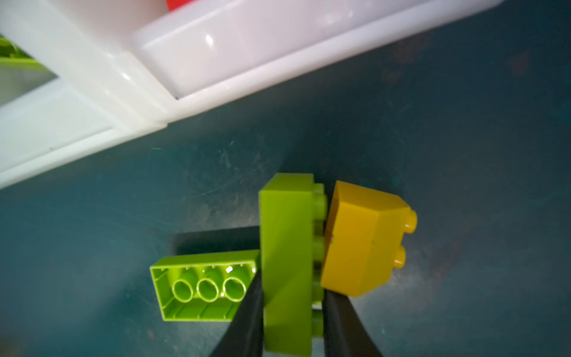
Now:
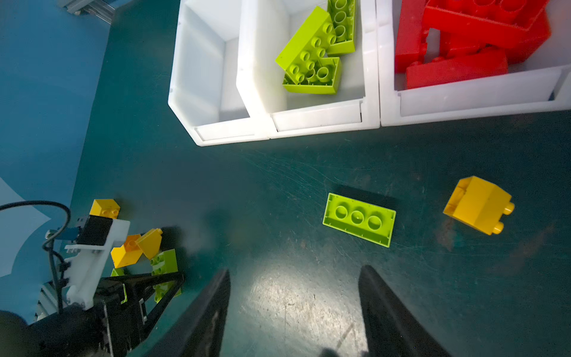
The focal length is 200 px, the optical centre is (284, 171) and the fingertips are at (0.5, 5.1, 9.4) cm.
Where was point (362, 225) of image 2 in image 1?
[219, 299]
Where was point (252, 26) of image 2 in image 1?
out of view
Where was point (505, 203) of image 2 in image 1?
[404, 217]
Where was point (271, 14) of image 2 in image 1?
out of view
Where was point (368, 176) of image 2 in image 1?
[206, 207]
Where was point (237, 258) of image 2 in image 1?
out of view
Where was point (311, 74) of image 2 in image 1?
out of view
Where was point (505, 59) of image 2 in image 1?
out of view
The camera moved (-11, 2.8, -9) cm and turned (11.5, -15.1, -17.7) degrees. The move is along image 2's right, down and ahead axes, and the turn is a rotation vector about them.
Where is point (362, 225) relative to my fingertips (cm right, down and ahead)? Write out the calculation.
Same point in image 1: (219, 299)
Lens distortion: small
With the camera's turn undone = (219, 299) rotated by (-11.5, 15.1, 17.7) degrees = (224, 329)
Shift in x = 224 - 362 = -138 px
Pixels from centre = 224 - 284 = -60 px
Depth = (focal length · move right - pixels from centre · move ahead) / shift = (200 · (-11) - (-60) · (-9)) / (-138) = (-2200 - 540) / (-138) = -2740 / (-138) = 19.9 cm
Right of the camera ≈ 7.8 cm
Down from the camera ≈ 5.0 cm
Offset = (right, down, depth) - fingertips = (7.8, 5.0, 19.9) - (0.5, 5.1, 9.4) = (7.3, -0.1, 10.5) cm
Would the fingertips close on that exact spot? no
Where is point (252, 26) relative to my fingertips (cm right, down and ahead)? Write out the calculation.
Same point in image 1: out of view, so can't triangulate
Depth ≈ 20.5 cm
Right of the camera ≈ -3.3 cm
Down from the camera ≈ -13.9 cm
Offset = (right, down, depth) - fingertips = (-3.3, -13.9, 20.5) - (0.5, 5.1, 9.4) = (-3.8, -19.0, 11.1) cm
Would the fingertips close on that exact spot? no
